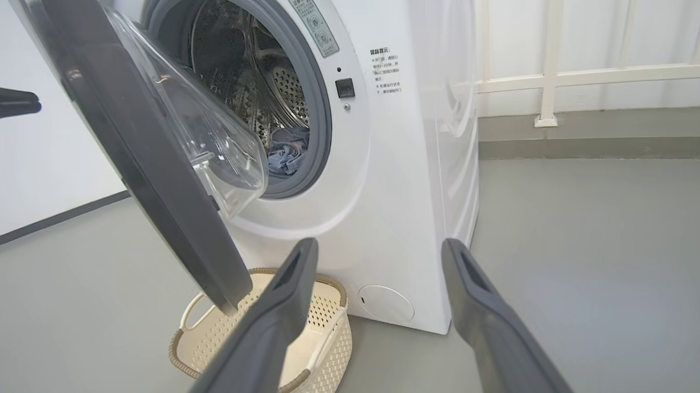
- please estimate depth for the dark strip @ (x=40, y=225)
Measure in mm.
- 1426 mm
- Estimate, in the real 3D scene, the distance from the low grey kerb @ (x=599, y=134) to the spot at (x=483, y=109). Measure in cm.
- 36.1 cm
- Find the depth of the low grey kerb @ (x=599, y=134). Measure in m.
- 0.847 m
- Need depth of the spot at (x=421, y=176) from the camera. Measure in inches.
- 13.9 in
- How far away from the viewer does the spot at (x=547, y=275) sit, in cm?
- 56.1 cm
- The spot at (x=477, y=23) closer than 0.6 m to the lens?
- no
